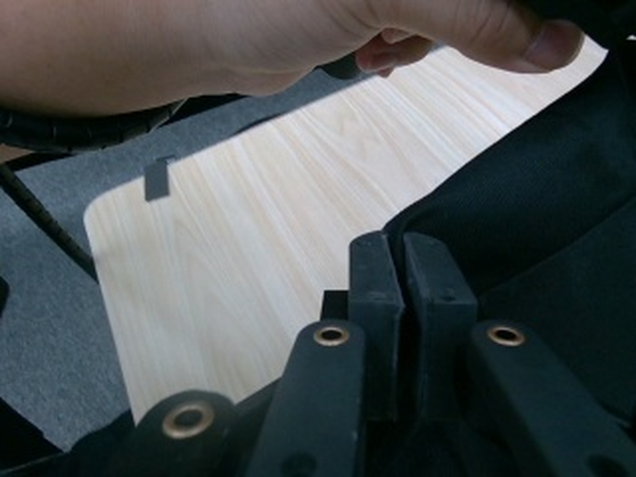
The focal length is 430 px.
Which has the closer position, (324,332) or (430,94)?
(324,332)

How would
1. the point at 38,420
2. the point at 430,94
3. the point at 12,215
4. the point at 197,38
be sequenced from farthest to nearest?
the point at 12,215, the point at 38,420, the point at 430,94, the point at 197,38

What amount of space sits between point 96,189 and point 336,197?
1.183 meters

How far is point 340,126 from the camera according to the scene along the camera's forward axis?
1.342 ft

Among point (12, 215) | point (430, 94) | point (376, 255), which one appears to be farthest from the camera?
point (12, 215)

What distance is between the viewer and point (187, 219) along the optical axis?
0.367 metres

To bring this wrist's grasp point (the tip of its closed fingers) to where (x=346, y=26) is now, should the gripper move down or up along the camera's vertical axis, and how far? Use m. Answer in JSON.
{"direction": "up", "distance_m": 0.062}

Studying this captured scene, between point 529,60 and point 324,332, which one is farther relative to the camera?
point 529,60

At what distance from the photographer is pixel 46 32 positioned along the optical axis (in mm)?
125

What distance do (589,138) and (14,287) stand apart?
135.4 centimetres

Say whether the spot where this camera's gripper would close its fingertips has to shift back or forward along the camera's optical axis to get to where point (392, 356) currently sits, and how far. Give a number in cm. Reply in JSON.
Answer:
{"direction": "back", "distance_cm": 3.1}

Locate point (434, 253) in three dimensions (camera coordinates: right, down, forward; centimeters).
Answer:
(2.6, 0.3, 9.4)

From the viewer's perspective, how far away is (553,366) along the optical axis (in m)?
0.060

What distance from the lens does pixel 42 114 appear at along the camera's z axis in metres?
0.142

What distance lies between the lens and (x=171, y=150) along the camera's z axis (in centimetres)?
135.4

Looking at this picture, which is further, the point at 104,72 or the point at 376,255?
the point at 104,72

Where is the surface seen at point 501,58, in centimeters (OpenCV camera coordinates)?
(5.1, -5.0, 11.5)

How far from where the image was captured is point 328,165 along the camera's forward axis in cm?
38.0

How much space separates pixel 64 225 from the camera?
4.153ft

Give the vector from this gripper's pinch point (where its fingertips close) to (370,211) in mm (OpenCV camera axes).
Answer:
(24, -28, 233)

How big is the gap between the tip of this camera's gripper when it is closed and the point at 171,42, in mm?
87

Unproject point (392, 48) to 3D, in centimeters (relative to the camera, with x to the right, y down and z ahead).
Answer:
(2.6, -6.5, 14.7)

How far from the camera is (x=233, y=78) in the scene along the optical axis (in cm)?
14.0

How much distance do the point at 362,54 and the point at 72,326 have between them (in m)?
1.120

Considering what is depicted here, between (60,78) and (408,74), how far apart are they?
37.5cm

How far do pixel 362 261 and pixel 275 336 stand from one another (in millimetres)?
210

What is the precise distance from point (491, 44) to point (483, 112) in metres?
0.310
